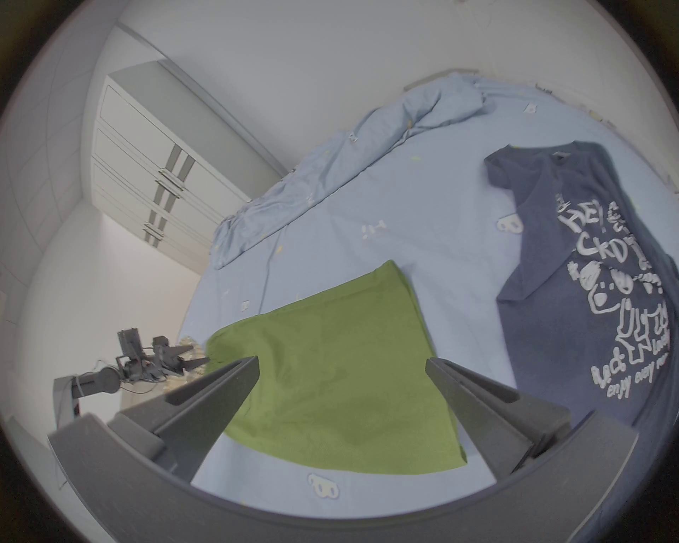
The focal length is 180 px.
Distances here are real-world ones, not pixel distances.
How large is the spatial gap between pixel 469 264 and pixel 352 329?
175 millimetres

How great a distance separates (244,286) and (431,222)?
21.23 inches

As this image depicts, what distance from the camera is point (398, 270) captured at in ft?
0.82

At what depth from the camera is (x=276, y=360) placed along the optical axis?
279mm

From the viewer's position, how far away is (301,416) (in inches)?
7.85

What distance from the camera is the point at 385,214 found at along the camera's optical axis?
0.33m

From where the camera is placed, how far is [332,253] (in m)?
0.37

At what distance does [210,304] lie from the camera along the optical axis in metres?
0.70

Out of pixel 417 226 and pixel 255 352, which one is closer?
pixel 417 226

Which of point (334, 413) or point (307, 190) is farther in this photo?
point (307, 190)

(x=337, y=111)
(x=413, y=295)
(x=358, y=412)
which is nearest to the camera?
(x=358, y=412)

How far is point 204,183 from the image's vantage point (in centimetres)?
101.2

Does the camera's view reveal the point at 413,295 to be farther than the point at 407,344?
Yes

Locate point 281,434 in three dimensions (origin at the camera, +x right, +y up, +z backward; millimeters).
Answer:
(-77, -221, -191)

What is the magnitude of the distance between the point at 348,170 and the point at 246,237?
1.643ft

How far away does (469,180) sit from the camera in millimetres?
253

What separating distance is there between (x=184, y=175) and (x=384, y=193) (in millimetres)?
1387

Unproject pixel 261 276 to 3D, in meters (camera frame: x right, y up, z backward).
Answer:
(-0.224, -0.014, -0.505)

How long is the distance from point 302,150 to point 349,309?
60.51 inches

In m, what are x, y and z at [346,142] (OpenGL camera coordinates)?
(0.025, 0.401, -0.500)

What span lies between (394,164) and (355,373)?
0.46m

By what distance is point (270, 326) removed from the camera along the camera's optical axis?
13.10 inches

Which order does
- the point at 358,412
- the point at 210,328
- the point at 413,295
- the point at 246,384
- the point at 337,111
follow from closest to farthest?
1. the point at 246,384
2. the point at 358,412
3. the point at 413,295
4. the point at 210,328
5. the point at 337,111
